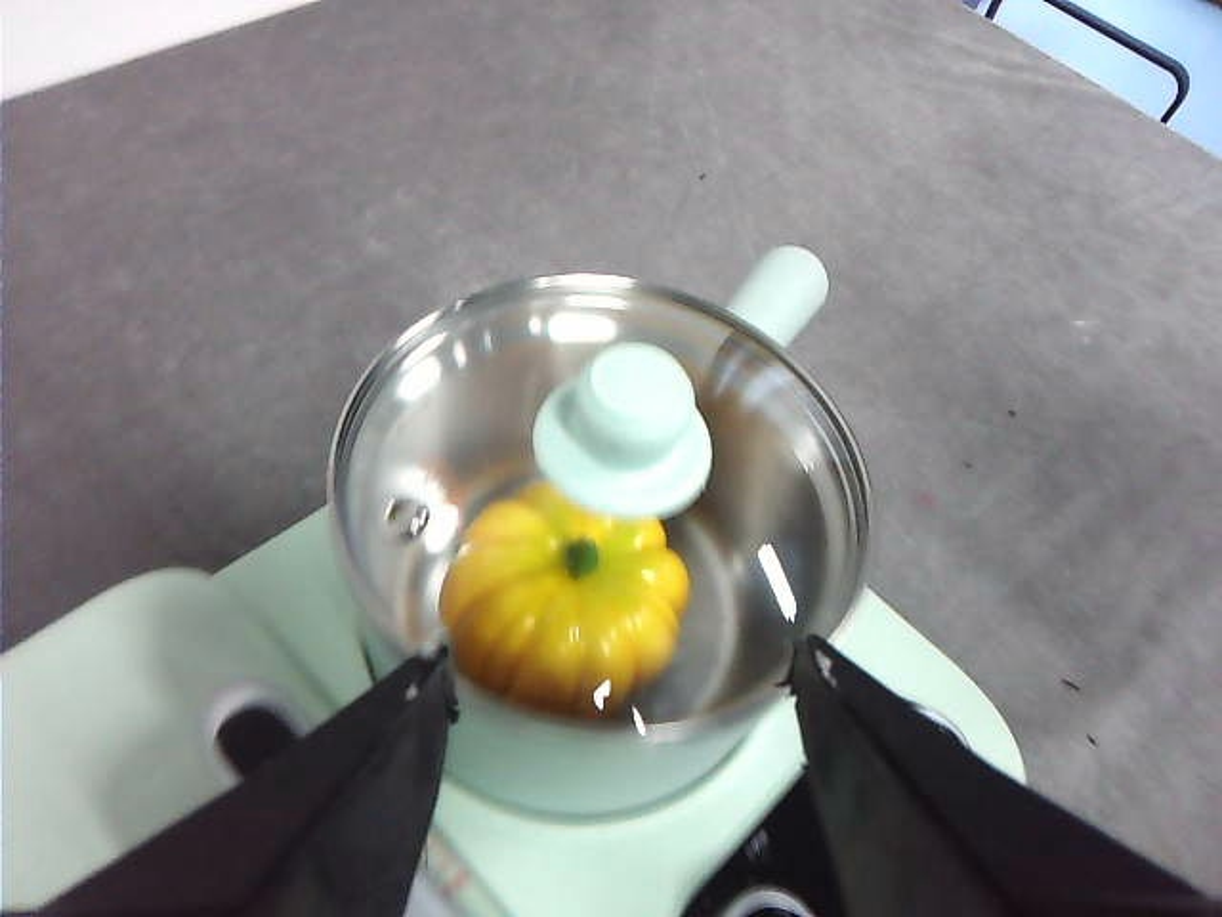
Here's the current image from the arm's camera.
**Scanning this photo from top to bottom, which of the pumpkin or the lid do you reach last?
a: the pumpkin b: the lid**
a

**If a waterline drawn on the image rose steadily from its bottom edge, which of the lid or the pumpkin would it reach first?
a: the pumpkin b: the lid**
a

